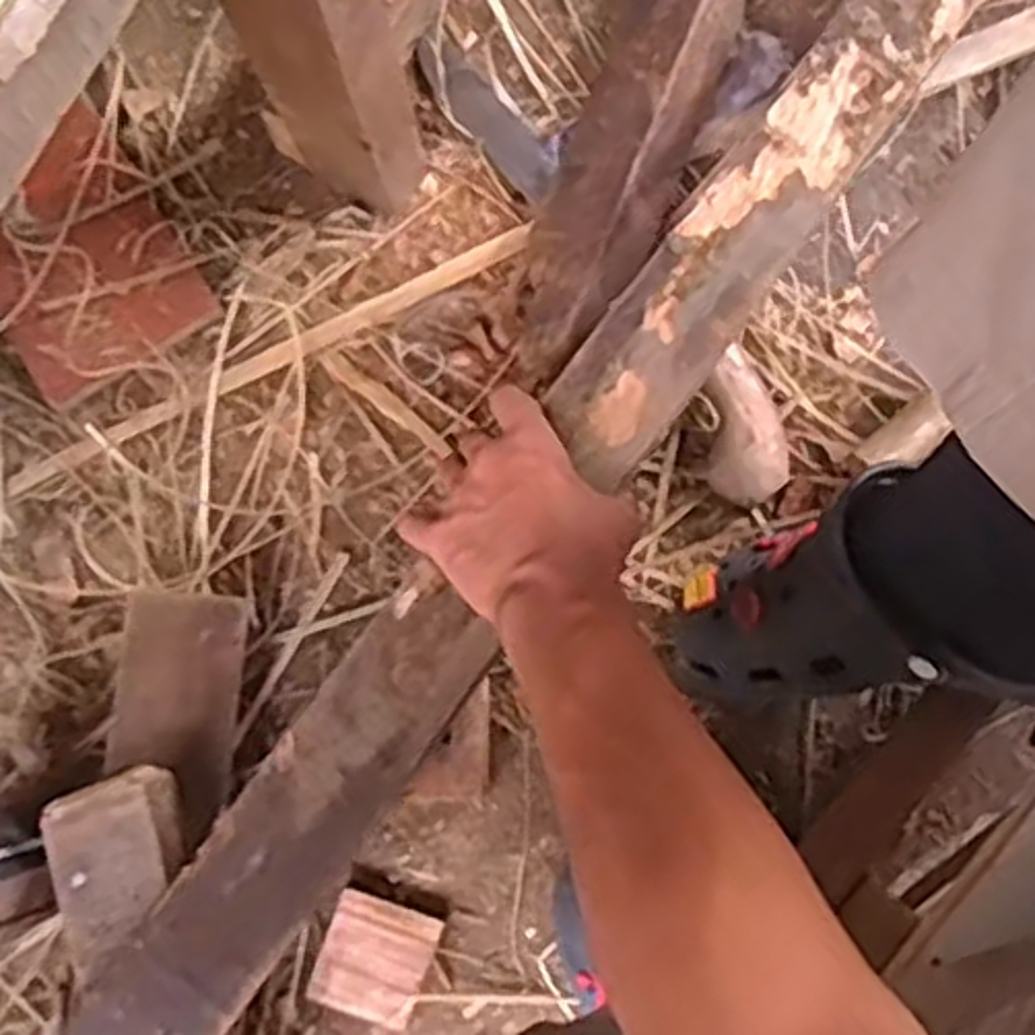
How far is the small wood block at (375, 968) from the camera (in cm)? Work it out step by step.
Edge pixels: (396, 904), (354, 1019)
True size ≈ 6.7 cm
Size in the image = √((396 − 354)² + (1019 − 904)²) = 122 px
Focal length ≈ 1220 px
Depth = focal length × true size ÷ size in the image = 1220 × 6.7 ÷ 122 = 67.0 cm
